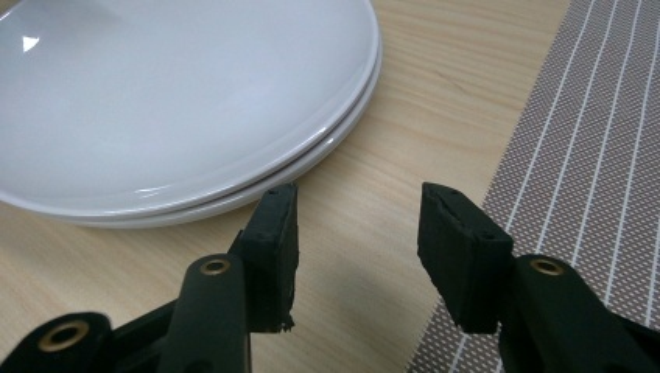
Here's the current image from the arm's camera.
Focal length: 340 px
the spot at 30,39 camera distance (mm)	196
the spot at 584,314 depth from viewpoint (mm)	58
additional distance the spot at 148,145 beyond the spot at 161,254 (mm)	25
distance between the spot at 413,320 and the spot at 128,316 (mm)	107
